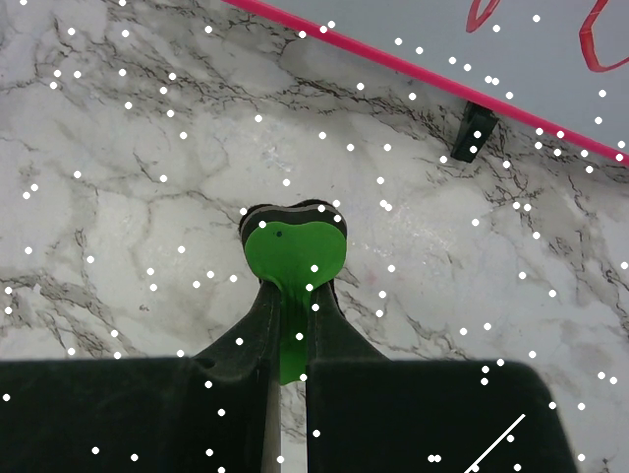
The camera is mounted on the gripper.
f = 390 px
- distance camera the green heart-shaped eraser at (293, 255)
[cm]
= 12.7
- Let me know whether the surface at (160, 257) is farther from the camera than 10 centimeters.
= Yes.
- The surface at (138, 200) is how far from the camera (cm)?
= 27.5
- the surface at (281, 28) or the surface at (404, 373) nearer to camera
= surface at (404, 373)
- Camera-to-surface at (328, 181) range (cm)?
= 26.6
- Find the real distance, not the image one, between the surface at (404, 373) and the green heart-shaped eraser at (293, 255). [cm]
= 9.7
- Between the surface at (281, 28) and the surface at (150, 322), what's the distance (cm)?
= 22.7
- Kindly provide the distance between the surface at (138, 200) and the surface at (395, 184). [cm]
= 18.2
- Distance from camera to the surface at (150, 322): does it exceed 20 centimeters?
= Yes.
